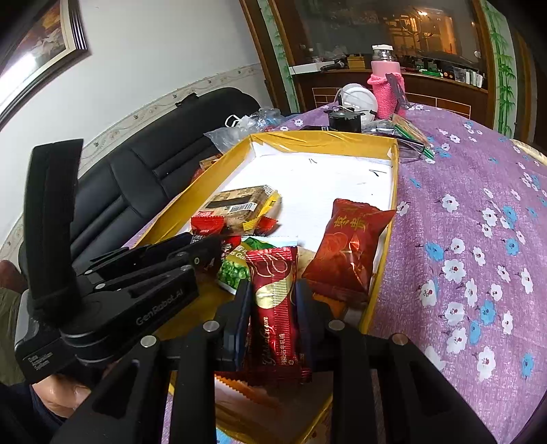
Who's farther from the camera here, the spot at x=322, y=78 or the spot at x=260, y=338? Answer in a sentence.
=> For the spot at x=322, y=78 versus the spot at x=260, y=338, the deeper object is the spot at x=322, y=78.
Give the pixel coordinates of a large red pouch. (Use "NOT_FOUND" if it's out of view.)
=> x=352, y=246
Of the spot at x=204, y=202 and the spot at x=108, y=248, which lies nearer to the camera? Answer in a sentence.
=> Depth-wise, of the spot at x=204, y=202 and the spot at x=108, y=248, the nearer is the spot at x=204, y=202.
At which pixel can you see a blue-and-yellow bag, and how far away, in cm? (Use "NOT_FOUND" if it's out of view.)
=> NOT_FOUND
